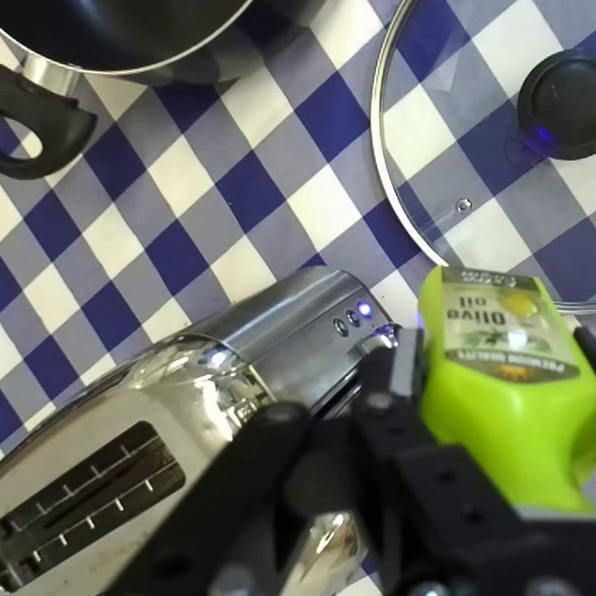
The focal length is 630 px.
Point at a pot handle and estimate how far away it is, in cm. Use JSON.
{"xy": [26, 98], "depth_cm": 36.8}
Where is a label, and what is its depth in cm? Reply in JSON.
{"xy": [503, 334], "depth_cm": 15.8}
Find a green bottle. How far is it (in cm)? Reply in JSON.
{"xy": [511, 394], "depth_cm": 13.5}
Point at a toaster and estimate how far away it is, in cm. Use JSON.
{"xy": [60, 513], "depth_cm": 34.2}
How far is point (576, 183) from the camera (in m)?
0.389
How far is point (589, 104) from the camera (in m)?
0.330
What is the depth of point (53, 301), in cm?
52.3
